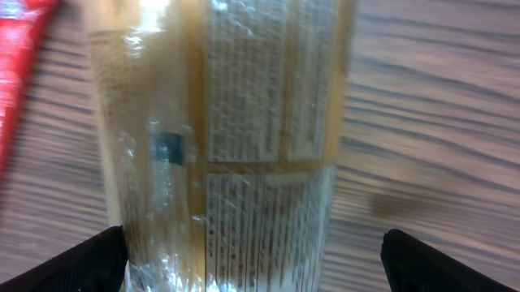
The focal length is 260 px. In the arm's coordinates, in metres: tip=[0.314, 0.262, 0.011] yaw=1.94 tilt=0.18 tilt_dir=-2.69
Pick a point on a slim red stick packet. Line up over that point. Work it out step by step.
Slim red stick packet: at (24, 13)
Going straight down, the gripper lands at: (258, 215)
Offset right in the image ~ -0.083 m
Offset up in the image ~ 0.079 m
Image right, in the arm's axes = (cos(yaw), sin(yaw)) = (cos(1.94), sin(1.94)) = (-0.361, 0.933)
Image up, in the arm's axes = (-sin(yaw), cos(yaw)) = (-0.933, -0.361)
Move = offset right * image right + offset up * image up = -0.083 * (-0.361, 0.933) + 0.079 * (-0.933, -0.361) = (-0.044, -0.106) m
Target = tip + move = (0.314, 0.262) + (-0.044, -0.106) = (0.270, 0.156) m
Length of the move = sqrt((-0.044)**2 + (-0.106)**2) = 0.115 m
Lined up to begin with (within 0.02 m)? 0.115 >= 0.02, so no
